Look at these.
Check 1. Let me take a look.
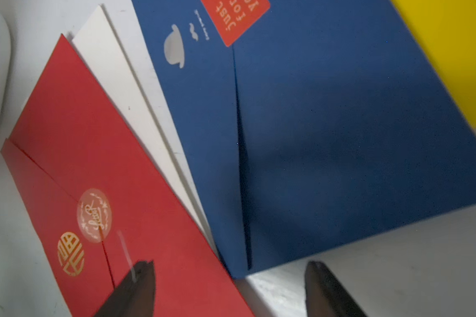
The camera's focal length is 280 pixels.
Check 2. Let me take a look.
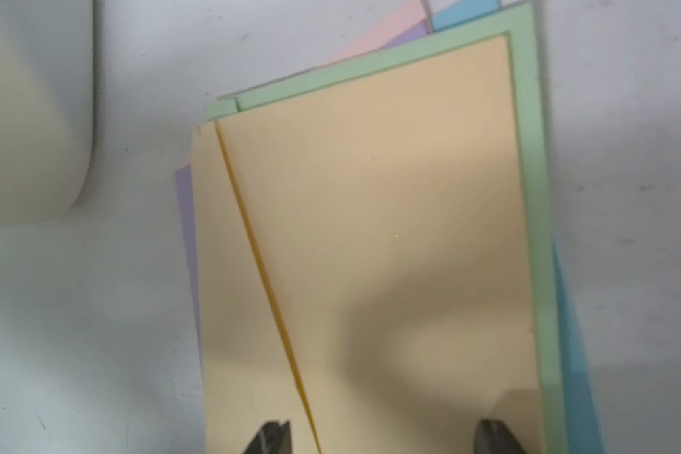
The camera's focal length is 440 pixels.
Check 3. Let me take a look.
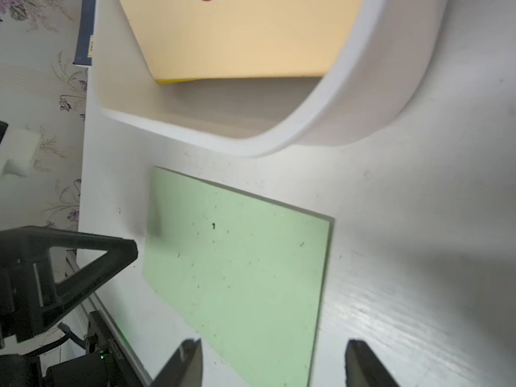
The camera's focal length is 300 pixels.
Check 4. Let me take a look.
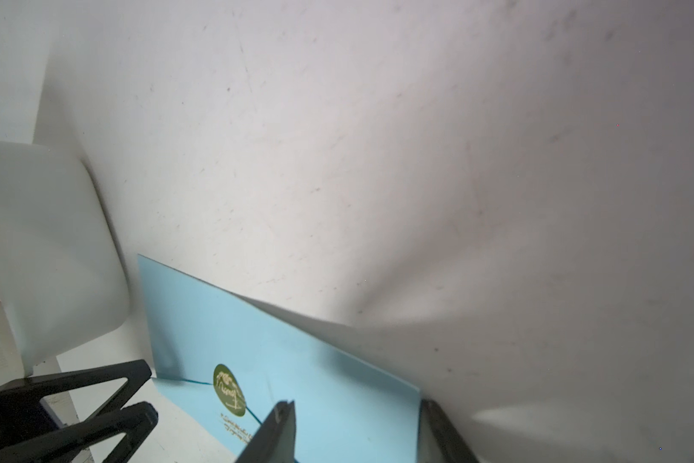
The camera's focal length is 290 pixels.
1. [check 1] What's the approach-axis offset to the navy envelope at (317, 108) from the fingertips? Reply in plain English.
The along-axis distance from the fingertips to the navy envelope at (317, 108) works out to 1.6 inches.
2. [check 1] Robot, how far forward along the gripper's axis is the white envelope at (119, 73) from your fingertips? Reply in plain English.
Along the tool axis, the white envelope at (119, 73) sits beyond the tool tip by 4.1 inches.
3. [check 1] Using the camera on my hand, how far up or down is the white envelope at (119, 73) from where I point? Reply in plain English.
The up/down offset of the white envelope at (119, 73) from the tool axis, in the tool frame, is 1.3 inches up.
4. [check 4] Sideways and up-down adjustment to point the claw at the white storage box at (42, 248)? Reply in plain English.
Lining up the fingers on the white storage box at (42, 248) means moving them 7.9 inches left and 0.3 inches up.
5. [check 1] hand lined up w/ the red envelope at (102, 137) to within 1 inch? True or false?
false
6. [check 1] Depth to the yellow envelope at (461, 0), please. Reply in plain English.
Seen from the camera, the yellow envelope at (461, 0) lies at a depth of 3.6 inches.
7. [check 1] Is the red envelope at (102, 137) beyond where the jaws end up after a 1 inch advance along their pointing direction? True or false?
true
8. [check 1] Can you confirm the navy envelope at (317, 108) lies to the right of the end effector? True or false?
true
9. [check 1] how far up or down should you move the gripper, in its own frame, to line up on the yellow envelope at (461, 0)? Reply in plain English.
In the gripper frame, the vertical correction needed to align with the yellow envelope at (461, 0) is 3.1 inches up.
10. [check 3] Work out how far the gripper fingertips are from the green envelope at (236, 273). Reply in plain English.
The gap between the jaw tips and the green envelope at (236, 273) is about 4.3 inches.
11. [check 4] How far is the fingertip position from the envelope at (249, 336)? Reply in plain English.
Measured at the fingertips, my distance to the envelope at (249, 336) is 2.9 inches.
